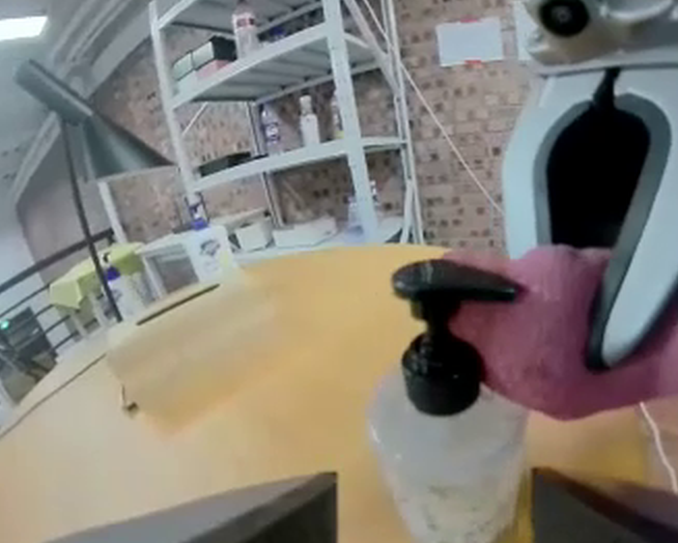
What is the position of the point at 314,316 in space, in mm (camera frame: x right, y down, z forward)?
(-39, 68, 485)

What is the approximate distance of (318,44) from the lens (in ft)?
3.484

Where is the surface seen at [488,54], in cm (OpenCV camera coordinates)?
(61.2, -102.5, 120.4)

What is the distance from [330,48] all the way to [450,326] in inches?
46.75

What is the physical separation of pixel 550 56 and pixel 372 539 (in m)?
0.291

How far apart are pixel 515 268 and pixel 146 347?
426 mm

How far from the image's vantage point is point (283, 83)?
5.344 ft

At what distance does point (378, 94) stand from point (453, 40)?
44.7 centimetres

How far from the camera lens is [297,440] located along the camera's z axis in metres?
0.259

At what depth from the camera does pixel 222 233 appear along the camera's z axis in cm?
67.3

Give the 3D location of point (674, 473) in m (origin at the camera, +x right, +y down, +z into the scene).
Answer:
(1.001, 0.608, 0.470)

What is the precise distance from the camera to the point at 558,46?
104 mm

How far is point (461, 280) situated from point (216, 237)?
0.647 meters

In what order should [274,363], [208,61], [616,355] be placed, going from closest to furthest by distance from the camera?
[616,355] < [274,363] < [208,61]

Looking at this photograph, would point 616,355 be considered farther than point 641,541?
Yes

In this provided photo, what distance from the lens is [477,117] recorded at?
133.5 centimetres

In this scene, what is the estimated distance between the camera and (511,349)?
0.087 m

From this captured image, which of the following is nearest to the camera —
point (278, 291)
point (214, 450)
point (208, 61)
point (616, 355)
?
point (616, 355)

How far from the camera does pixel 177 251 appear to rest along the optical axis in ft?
6.510

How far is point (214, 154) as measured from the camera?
2203 mm

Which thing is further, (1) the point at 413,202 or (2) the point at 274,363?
(1) the point at 413,202

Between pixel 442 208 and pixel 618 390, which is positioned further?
pixel 442 208

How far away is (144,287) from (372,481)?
3.640m
